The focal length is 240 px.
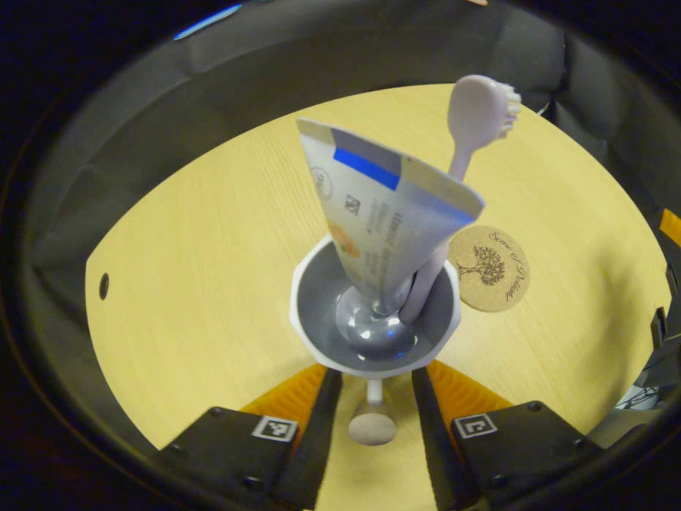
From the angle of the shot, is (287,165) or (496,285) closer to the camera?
(496,285)

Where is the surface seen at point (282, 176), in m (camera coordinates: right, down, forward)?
(-0.084, -0.125, 0.305)

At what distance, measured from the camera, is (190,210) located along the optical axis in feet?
1.009

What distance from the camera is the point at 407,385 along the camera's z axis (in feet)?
0.583

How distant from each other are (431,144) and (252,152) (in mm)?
290

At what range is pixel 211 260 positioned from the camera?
0.865ft

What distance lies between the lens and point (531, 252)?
0.689 ft

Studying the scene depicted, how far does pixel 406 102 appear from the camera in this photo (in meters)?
0.363

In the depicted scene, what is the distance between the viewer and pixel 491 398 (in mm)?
71

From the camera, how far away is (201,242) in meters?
0.277

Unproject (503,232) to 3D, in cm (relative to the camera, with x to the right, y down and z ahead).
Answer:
(18.9, -3.3, 22.4)

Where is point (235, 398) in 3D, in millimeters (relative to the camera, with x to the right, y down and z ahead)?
(-123, 173, 191)

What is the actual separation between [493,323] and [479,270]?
2.59 inches

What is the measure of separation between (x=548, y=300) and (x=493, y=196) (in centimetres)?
16.6

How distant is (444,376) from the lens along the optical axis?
0.106m

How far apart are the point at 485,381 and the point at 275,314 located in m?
0.228

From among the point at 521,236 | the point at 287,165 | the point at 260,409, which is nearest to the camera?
the point at 260,409

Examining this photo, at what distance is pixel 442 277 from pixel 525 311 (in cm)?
16.8

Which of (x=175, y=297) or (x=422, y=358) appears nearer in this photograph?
(x=422, y=358)

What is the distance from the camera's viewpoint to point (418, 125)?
1.060ft

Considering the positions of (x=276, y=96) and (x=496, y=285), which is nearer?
(x=496, y=285)

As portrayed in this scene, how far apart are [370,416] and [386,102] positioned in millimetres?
524

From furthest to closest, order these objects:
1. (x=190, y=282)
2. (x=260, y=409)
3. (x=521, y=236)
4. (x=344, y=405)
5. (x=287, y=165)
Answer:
1. (x=287, y=165)
2. (x=190, y=282)
3. (x=521, y=236)
4. (x=344, y=405)
5. (x=260, y=409)
